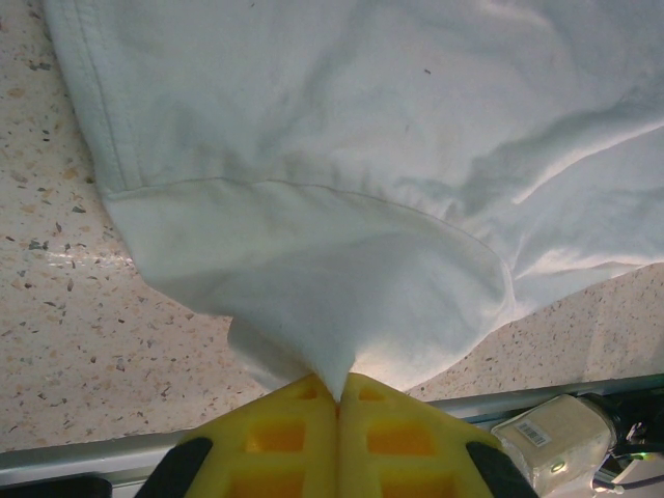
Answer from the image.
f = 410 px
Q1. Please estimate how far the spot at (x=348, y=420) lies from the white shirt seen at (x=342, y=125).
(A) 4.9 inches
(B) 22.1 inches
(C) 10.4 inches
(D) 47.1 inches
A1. (A)

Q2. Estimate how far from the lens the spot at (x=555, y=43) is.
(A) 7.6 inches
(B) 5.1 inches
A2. (A)

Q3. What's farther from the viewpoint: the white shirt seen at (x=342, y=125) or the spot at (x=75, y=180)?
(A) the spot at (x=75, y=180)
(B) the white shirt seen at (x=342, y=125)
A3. (B)

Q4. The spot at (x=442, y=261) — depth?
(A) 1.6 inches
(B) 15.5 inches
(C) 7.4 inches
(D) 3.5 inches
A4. (C)

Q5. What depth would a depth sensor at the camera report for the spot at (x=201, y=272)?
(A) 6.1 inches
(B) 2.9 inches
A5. (A)

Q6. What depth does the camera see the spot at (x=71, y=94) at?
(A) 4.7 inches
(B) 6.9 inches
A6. (A)

